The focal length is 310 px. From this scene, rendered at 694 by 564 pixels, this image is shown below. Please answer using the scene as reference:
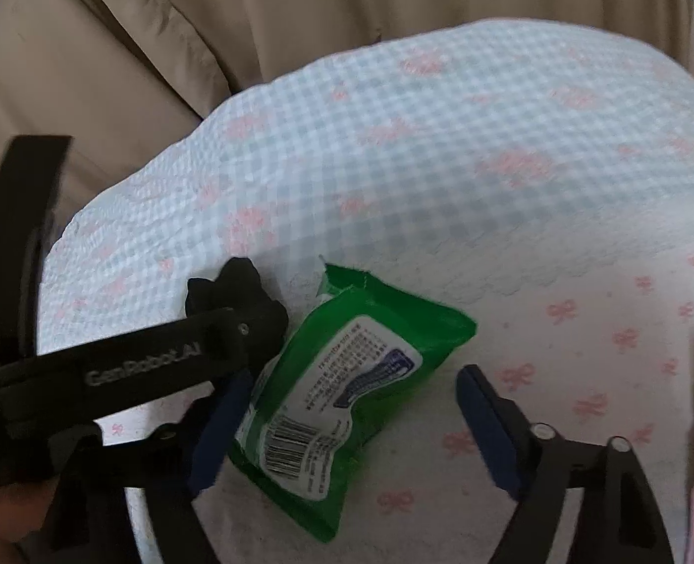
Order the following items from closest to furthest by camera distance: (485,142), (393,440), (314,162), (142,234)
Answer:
(393,440)
(485,142)
(314,162)
(142,234)

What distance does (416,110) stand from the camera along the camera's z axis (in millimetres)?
240

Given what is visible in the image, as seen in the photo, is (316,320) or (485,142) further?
(485,142)

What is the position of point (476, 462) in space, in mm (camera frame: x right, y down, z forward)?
(54, 75, 102)

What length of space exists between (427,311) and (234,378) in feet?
0.232

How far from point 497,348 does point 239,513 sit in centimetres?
15.4

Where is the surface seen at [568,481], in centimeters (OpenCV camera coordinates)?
(5.3, 4.8, 4.6)

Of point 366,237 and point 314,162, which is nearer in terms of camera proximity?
point 366,237

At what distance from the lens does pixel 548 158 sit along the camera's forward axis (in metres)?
0.166

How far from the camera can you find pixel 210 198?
0.270 meters

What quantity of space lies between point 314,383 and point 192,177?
1.046ft

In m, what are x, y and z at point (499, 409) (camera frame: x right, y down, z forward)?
(0.046, 0.039, 0.078)

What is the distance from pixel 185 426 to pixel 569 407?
14.3 cm

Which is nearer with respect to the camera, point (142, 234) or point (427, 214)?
point (427, 214)

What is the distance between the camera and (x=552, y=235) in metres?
0.138

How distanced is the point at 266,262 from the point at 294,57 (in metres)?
0.419

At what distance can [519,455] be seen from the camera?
0.196 ft

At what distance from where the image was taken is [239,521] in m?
0.115

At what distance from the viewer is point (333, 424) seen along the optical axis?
3.94 inches

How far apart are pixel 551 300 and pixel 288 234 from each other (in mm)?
165

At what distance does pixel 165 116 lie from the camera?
444 millimetres

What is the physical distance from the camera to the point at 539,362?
11.0cm

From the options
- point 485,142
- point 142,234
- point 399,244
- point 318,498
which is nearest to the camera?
point 318,498
